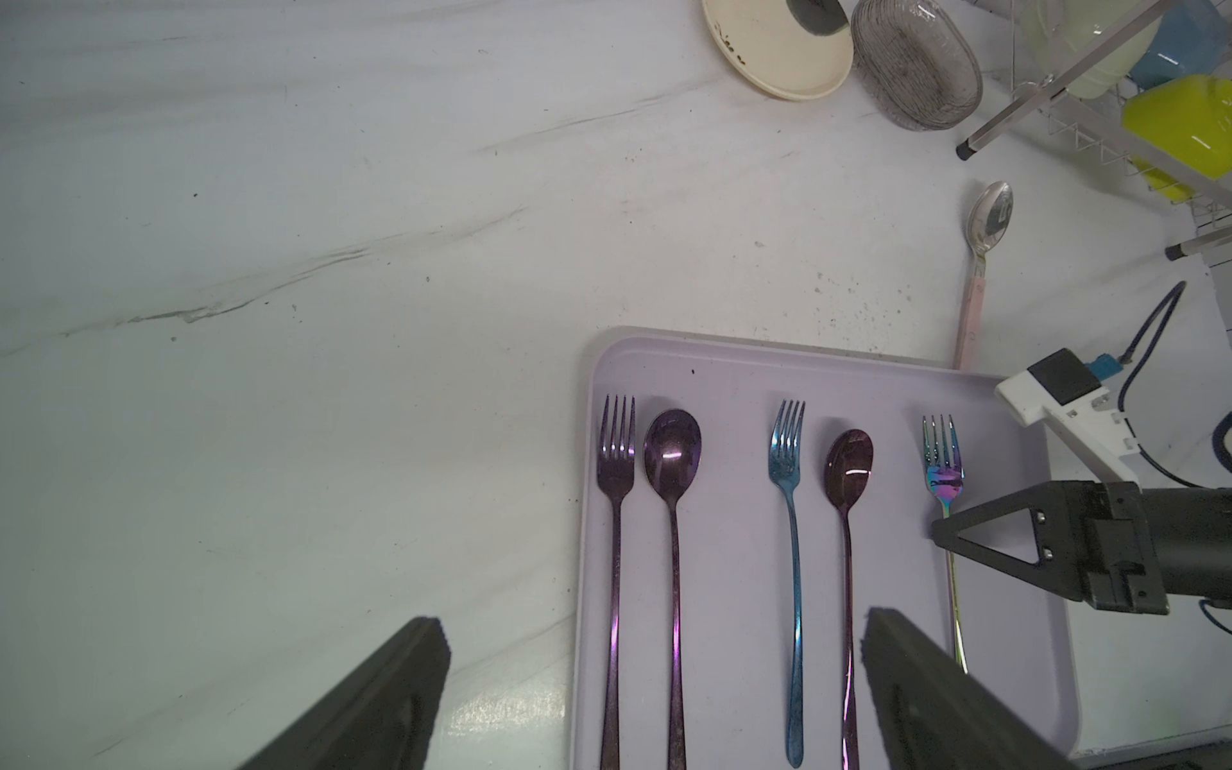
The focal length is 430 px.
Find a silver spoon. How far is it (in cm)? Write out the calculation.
Location: (994, 206)
Endpoints: (958, 335), (998, 181)
Span in the image = sqrt((998 - 958)^2 + (335 - 181)^2) = 159 px
Real span ≈ 15.0 cm
Distance = focal length * real span / span in the image = 430 * 15.0 / 159 = 40.6 cm
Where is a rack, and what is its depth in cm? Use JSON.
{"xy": [1097, 132], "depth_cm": 39.9}
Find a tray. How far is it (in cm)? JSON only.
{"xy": [725, 380], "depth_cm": 30.8}
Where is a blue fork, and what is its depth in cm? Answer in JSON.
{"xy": [785, 439], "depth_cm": 30.6}
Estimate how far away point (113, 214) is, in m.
0.23
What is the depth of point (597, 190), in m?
0.31
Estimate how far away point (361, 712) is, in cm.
6.8
